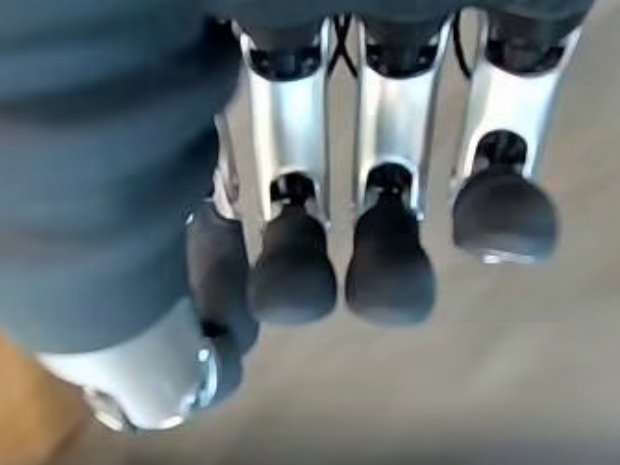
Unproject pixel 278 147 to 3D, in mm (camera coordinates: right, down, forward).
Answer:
(-8, -20, 143)

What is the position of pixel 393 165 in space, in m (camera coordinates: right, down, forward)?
(0.020, -0.016, 0.144)

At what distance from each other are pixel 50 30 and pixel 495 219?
0.096 meters

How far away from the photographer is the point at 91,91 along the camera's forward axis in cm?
6.7

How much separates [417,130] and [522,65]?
2.8 centimetres

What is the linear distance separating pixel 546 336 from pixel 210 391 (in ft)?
2.519

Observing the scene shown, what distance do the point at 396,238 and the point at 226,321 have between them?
4.4 centimetres

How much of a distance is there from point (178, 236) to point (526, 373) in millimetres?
821

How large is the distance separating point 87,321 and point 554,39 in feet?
0.318

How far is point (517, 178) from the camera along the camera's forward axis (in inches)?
5.18

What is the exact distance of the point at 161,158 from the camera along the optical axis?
7.6cm

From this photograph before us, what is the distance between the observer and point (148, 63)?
0.069 metres

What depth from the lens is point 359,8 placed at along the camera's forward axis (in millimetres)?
86

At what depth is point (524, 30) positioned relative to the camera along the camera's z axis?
0.113m

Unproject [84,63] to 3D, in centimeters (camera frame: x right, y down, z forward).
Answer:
(-2.4, -1.8, 6.4)

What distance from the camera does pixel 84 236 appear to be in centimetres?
7.7

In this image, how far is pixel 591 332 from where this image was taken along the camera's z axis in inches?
30.06

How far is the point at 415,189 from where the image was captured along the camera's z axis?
146 mm
